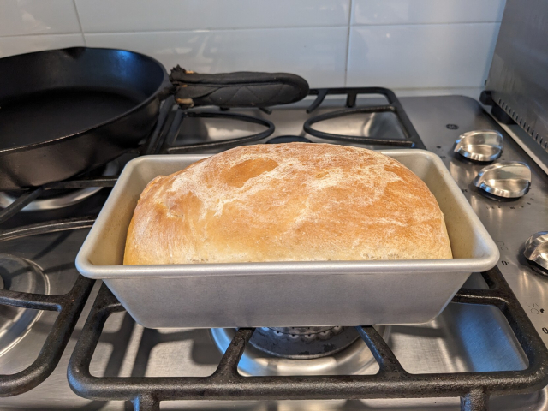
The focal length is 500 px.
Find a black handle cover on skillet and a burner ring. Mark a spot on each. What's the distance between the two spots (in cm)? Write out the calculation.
Black handle cover on skillet: pixel (236, 88), depth ≈ 45.3 cm
Burner ring: pixel (303, 366), depth ≈ 33.0 cm
Offset across the image ≈ 22.0 cm
Depth offset = 45.3 - 33.0 = 12.3 cm
Straight-line distance = sqrt(offset across the image^2 + depth offset^2) = sqrt(22.0^2 + 12.3^2) = 25.2 cm
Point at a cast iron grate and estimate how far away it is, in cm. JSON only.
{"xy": [306, 126], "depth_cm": 48.8}
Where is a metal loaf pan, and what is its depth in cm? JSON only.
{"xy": [285, 280], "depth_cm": 28.5}
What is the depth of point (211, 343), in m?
0.34
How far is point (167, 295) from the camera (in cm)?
29.5
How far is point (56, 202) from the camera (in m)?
0.44
